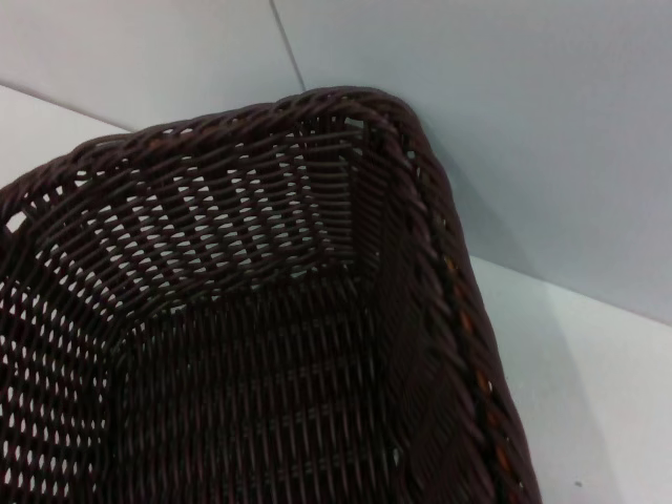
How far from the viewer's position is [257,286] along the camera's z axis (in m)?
0.426
